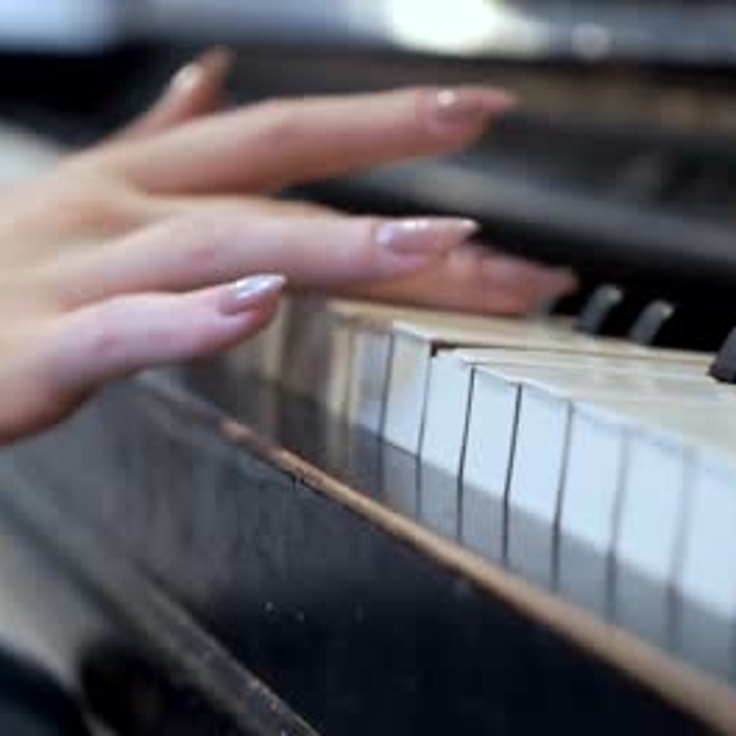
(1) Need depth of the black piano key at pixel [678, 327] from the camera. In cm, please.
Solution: 72.2 centimeters
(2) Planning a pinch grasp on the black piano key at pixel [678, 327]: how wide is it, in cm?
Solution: 0.9 centimeters
